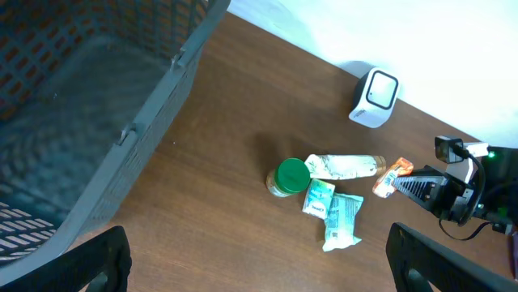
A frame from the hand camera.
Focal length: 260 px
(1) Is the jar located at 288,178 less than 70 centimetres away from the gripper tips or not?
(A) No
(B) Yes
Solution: B
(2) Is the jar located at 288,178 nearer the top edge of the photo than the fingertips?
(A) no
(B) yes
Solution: B
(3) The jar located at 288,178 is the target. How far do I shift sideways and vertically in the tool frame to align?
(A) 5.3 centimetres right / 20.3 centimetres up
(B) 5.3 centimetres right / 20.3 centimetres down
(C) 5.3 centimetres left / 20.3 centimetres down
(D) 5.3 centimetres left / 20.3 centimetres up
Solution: B
